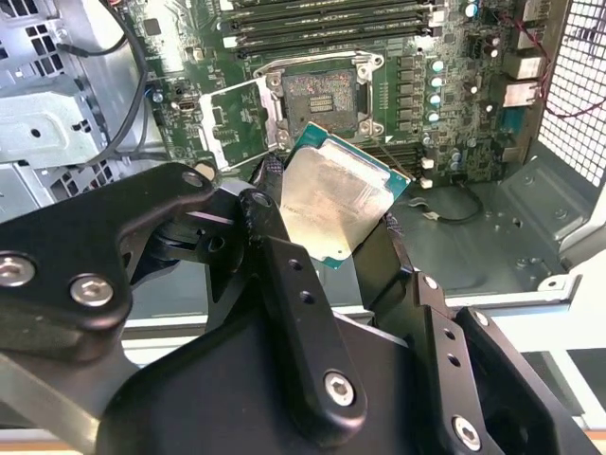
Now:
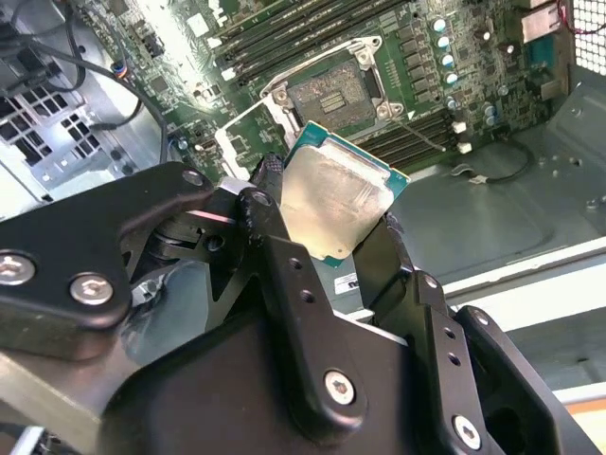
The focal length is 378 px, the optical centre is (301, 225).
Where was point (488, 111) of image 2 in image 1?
[454, 156]
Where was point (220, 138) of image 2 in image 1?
[204, 105]
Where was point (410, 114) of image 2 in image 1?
[387, 138]
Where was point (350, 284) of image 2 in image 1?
hidden
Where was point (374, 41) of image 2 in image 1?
[376, 59]
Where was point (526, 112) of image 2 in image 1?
[485, 167]
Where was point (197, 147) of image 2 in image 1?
[173, 105]
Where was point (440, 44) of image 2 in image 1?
[433, 83]
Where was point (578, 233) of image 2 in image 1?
[506, 284]
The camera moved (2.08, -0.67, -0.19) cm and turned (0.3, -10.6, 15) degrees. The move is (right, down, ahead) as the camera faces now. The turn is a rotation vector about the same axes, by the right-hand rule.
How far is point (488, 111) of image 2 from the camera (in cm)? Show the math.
Match in image 1: (454, 156)
Lens distortion: small
Without the rotation = (454, 156) rotated by (-0.3, 10.6, -15) degrees = (516, 101)
Shift in x = 516 - 488 = 28 px
Pixels from centre = 516 - 301 = 215 px
Depth = (focal length * move right - pixels from centre * move ahead) / shift = (378 * 2.08 - 215 * (-0.19)) / 28 = (786.24 - (-40.85)) / 28 = 827.09 / 28 = 29.5 cm
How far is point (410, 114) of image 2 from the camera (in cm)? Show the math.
Match in image 1: (387, 138)
Lens distortion: small
Without the rotation = (387, 138) rotated by (-0.3, 10.6, -15) degrees = (436, 106)
Shift in x = 436 - 410 = 26 px
Pixels from centre = 436 - 301 = 135 px
Depth = (focal length * move right - pixels from centre * move ahead) / shift = (378 * 2.08 - 135 * (-0.19)) / 26 = (786.24 - (-25.65)) / 26 = 811.89 / 26 = 31.2 cm
